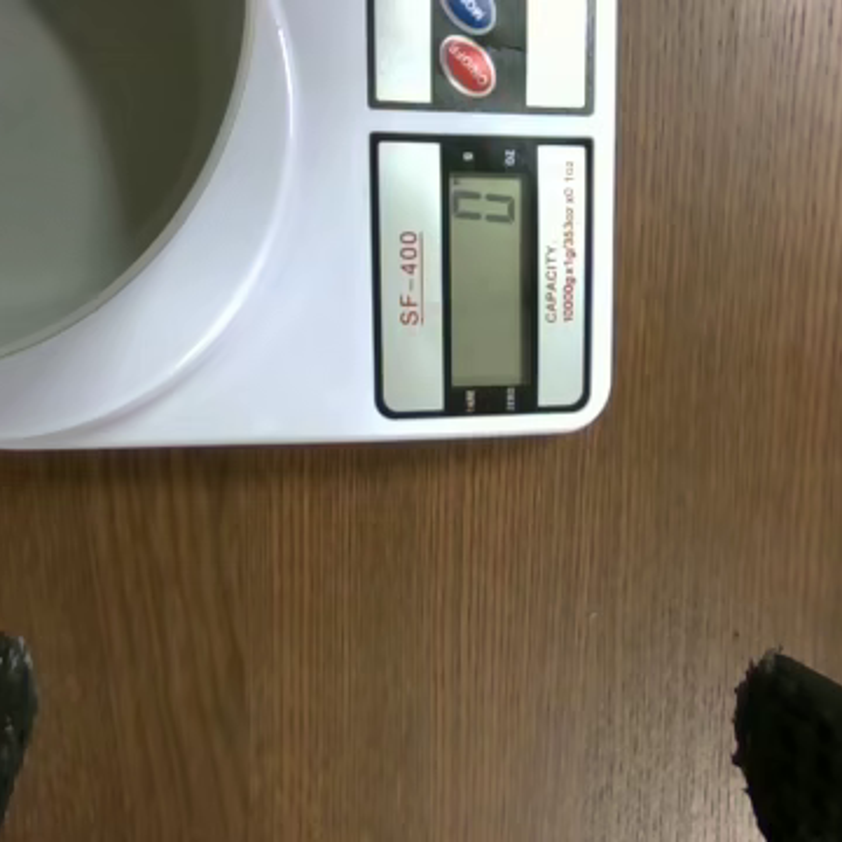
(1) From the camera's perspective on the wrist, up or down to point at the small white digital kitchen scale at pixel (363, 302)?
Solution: up
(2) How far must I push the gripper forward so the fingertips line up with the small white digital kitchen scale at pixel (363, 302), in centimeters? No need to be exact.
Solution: 11
